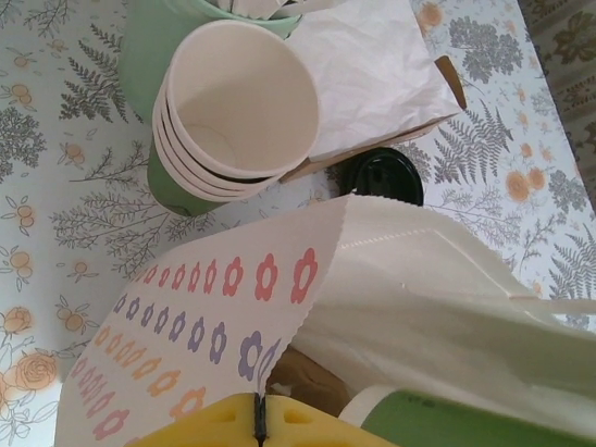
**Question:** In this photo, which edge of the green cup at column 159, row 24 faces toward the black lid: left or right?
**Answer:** right

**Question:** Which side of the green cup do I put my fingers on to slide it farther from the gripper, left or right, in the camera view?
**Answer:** right

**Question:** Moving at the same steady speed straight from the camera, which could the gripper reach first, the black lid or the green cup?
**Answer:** the green cup

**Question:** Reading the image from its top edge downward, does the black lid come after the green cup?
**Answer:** yes

